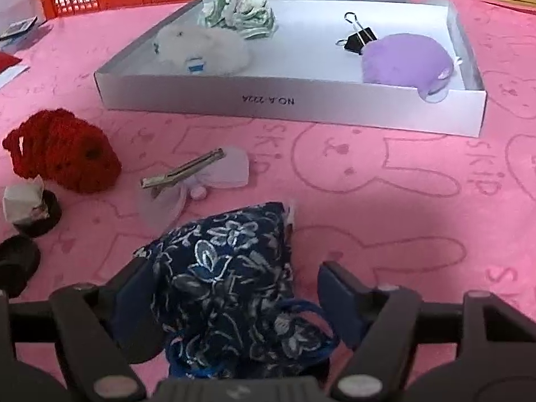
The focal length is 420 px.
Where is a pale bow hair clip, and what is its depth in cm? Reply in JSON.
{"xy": [165, 195], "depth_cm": 24.2}
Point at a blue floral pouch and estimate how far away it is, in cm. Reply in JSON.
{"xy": [227, 306], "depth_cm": 13.1}
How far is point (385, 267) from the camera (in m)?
0.19
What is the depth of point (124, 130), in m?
0.32
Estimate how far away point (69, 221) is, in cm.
24.4
